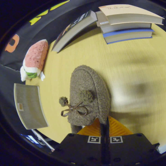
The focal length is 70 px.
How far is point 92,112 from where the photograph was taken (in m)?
0.114

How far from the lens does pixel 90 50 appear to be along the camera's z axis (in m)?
0.230

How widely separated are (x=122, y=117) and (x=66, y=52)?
34.6cm

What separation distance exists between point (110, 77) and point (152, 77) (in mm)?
108

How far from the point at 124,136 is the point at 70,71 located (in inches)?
9.72

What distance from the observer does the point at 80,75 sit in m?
0.150

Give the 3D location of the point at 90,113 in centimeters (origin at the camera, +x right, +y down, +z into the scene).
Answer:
(1.0, 5.8, 11.4)

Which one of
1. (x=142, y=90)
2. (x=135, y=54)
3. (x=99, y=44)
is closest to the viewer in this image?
(x=142, y=90)

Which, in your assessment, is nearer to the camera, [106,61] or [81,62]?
[106,61]

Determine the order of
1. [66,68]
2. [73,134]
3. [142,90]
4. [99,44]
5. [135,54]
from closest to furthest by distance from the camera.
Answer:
[73,134] → [142,90] → [135,54] → [99,44] → [66,68]

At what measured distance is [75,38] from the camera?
30.8cm

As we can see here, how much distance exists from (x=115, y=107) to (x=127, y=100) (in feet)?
0.113

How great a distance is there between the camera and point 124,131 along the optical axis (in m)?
0.066

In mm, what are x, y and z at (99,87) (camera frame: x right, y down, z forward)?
(28, 10, 128)

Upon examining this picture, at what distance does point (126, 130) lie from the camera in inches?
2.64

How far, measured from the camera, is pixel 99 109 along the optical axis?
0.113 meters

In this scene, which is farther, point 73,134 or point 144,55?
point 144,55

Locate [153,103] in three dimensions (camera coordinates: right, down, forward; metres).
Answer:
(0.153, 0.057, 0.103)

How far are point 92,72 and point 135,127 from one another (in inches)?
7.18

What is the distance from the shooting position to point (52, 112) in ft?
0.961

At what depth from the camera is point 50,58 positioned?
1.255 feet

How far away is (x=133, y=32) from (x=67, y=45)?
0.958 ft

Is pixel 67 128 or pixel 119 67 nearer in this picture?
pixel 119 67
